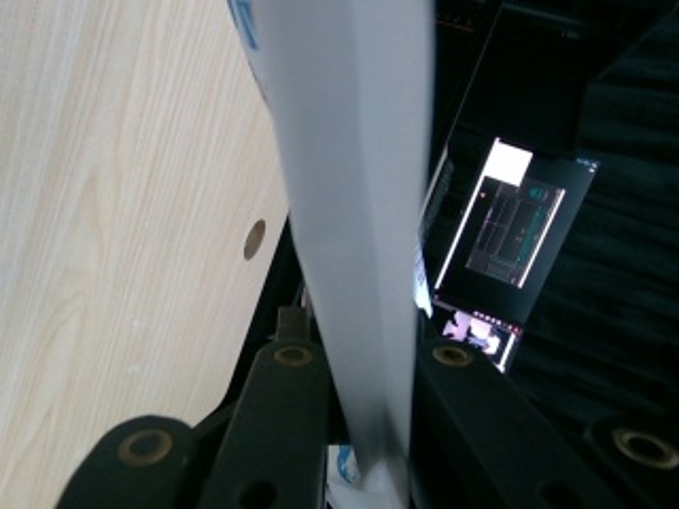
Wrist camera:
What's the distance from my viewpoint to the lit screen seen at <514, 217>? It's roughly 1.88m from the lens.
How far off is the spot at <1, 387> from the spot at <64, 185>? I'd say 0.11m.
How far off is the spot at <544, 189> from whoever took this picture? It's about 1.85m away.
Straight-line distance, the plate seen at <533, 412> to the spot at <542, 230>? I'd need a view that shows the plate, and this one doesn't.
